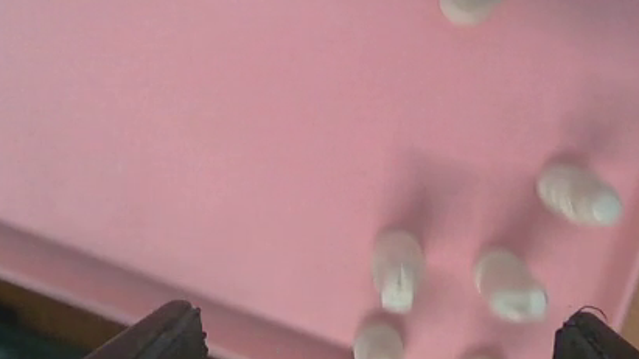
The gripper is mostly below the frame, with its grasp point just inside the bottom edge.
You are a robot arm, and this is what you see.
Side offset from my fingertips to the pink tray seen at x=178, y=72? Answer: left: 69 mm
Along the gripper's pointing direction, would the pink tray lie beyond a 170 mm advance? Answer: nope
